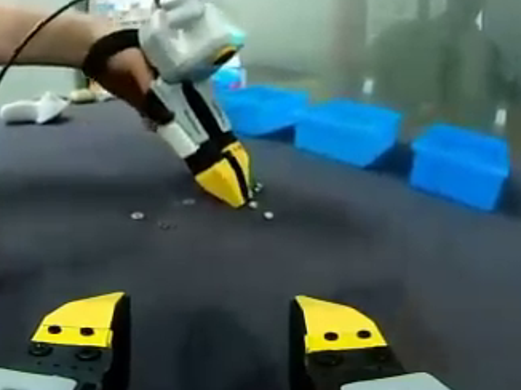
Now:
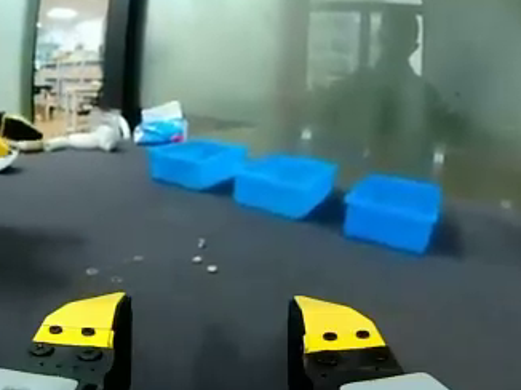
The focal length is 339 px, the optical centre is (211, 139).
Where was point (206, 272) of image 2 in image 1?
[262, 220]
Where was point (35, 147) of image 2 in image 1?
[88, 98]
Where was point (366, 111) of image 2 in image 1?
[429, 62]
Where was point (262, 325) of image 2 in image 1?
[322, 278]
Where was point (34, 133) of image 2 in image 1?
moved
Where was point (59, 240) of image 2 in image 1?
[108, 186]
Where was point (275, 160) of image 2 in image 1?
[337, 109]
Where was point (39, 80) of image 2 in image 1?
hidden
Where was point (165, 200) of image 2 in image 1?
hidden
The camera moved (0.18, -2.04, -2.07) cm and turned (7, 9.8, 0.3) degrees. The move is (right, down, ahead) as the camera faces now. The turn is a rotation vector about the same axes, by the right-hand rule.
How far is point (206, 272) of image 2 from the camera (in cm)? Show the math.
Same point in image 1: (262, 220)
Lens distortion: too large to triangulate
Estimated depth ≈ 30.1 cm
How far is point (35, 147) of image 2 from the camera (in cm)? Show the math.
Same point in image 1: (88, 98)
Lens distortion: too large to triangulate
Estimated depth ≈ 71.5 cm
